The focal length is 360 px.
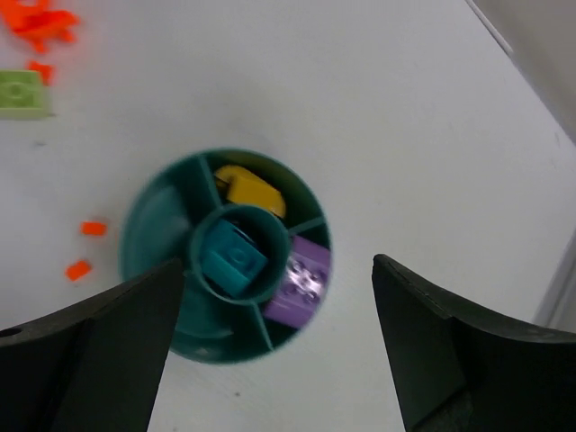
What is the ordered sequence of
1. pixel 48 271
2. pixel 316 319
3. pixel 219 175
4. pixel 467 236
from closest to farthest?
pixel 219 175 < pixel 48 271 < pixel 316 319 < pixel 467 236

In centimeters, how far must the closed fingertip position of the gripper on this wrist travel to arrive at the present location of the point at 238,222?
11.6

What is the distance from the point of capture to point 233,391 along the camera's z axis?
12.71 inches

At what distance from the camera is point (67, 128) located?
0.978 ft

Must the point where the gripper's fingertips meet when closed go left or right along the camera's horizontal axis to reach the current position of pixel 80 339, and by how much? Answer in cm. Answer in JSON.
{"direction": "left", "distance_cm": 4.1}

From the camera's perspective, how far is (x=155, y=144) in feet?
1.055

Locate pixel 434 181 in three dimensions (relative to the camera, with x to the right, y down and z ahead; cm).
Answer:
(17.6, -4.6, 43.3)

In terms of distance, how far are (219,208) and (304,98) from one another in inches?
8.41

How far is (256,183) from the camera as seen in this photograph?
0.843ft

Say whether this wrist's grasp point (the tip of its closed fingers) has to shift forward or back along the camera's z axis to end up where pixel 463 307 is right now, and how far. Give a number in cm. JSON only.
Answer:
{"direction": "back", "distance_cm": 6.1}

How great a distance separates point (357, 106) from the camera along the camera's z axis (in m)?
0.405

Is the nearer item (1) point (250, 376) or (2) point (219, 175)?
(2) point (219, 175)

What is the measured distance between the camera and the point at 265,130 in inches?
14.23

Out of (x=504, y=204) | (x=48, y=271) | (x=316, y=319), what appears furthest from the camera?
(x=504, y=204)

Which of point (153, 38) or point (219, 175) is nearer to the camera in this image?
point (219, 175)

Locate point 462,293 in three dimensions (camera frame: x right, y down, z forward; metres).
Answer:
(0.210, 0.091, 0.430)

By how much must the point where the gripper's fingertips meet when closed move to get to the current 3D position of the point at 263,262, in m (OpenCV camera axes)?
(-0.013, 0.011, 0.097)

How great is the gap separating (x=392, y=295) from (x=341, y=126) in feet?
0.999

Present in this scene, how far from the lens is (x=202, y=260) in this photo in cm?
22.7

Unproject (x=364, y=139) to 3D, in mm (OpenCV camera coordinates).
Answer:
(84, -89, 403)

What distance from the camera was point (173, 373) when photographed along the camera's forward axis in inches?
12.06

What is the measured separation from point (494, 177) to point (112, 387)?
19.93 inches

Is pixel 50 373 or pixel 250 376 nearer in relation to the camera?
pixel 50 373

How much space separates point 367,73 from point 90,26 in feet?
0.942

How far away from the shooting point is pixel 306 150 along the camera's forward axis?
375 millimetres

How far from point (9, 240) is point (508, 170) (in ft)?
1.856
